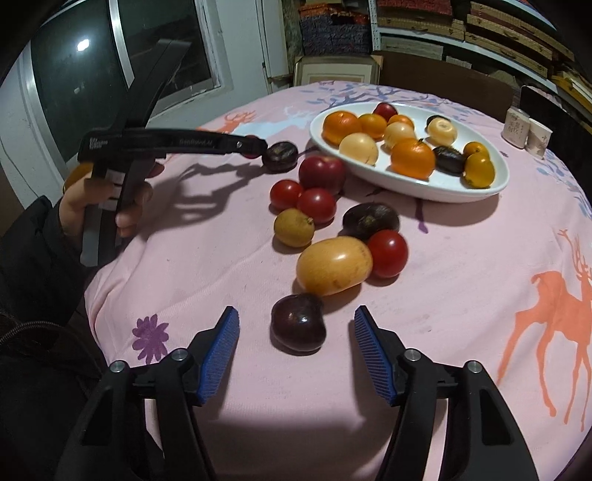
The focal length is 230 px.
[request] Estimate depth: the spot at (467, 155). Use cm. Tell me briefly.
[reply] The depth of the spot at (467, 155) is 19.4 centimeters.
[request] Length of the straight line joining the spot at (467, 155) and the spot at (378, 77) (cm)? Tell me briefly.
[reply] Straight-line distance, the spot at (467, 155) to the spot at (378, 77): 128.4 centimeters.
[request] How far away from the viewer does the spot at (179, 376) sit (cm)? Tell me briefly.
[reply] In this image, the depth of the spot at (179, 376) is roughly 6.2 centimeters.
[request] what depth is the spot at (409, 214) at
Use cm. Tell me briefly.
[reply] In this image, the depth of the spot at (409, 214) is roughly 17.8 centimeters.
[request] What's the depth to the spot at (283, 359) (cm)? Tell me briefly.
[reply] The estimated depth of the spot at (283, 359) from the camera is 11.5 centimeters.
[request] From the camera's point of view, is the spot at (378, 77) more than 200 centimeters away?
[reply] Nope
